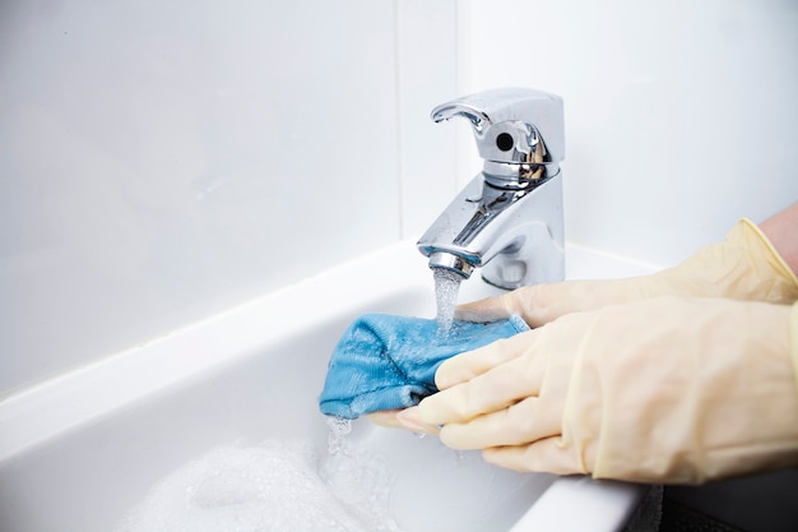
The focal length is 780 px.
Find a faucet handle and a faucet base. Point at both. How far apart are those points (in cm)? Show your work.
Faucet handle: at (511, 124), depth ≈ 53.7 cm
Faucet base: at (528, 260), depth ≈ 60.3 cm
Difference across the image ≈ 9.7 cm
Depth difference = 60.3 − 53.7 = 6.6 cm
Total distance = √(difference across the image² + depth difference²) = √(9.7² + 6.6²) = 11.7 cm
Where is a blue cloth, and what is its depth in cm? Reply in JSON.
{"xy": [398, 360], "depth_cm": 53.7}
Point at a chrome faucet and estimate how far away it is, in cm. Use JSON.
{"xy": [505, 193], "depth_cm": 56.3}
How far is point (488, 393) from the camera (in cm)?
46.2
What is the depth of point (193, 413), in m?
0.567
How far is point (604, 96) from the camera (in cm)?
62.3
